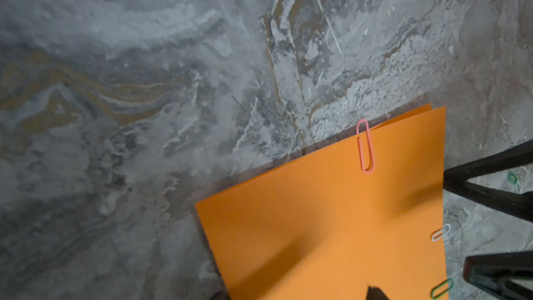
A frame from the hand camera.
[request] With scissors working down from the picture's top, which of the red paperclip at pixel 366,170 or the green paperclip at pixel 449,280 do they reach first?
[reply] the red paperclip
[request] To touch the green paperclip at pixel 449,280, would the camera have to travel farther than the red paperclip at pixel 366,170 is from it?
[reply] yes
[request] Which word, left or right, makes 'the green paperclip at pixel 449,280 is not to the ___ of the gripper' true from the camera's view?
[reply] left
[request] If the red paperclip at pixel 366,170 swapped spots with whatever lies at the centre of the frame, would the centre item head left or right?
[reply] right
[request] A laser rangefinder at the camera fires one pulse that strikes both the green paperclip at pixel 449,280 and the red paperclip at pixel 366,170. Does the reflection off the green paperclip at pixel 449,280 come back later?
[reply] yes
[request] If a bug swapped left and right in a detector, which object would it wrongly call the right one, the red paperclip at pixel 366,170 or the green paperclip at pixel 449,280?
[reply] the red paperclip
